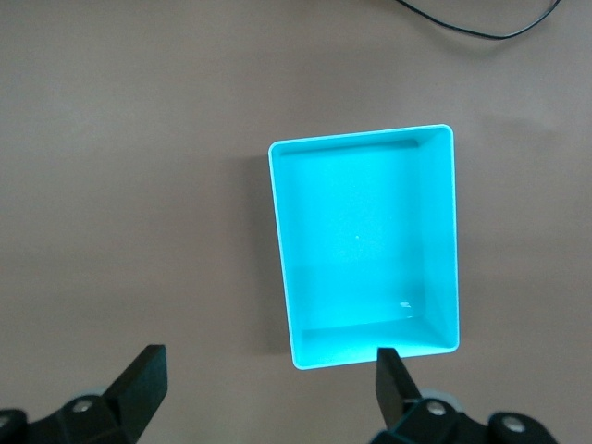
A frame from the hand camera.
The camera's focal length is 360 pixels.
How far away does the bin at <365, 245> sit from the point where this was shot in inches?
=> 23.2 in
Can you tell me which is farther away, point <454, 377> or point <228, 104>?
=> Point <454, 377>
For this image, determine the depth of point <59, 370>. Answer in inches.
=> 23.8 in
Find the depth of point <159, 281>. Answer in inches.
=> 23.1 in
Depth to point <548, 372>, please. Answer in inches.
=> 24.9 in
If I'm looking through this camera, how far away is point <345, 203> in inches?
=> 22.7 in
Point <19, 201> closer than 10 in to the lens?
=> Nope
